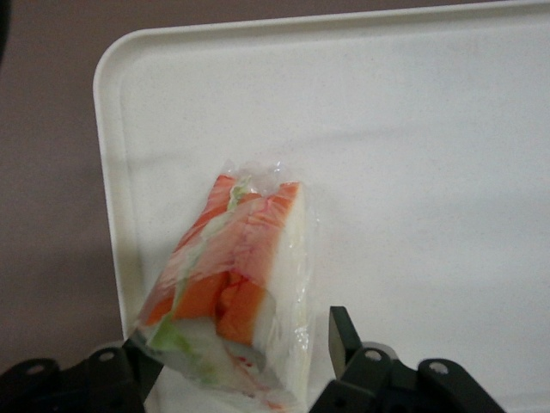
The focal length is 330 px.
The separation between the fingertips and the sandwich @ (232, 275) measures 51 mm.
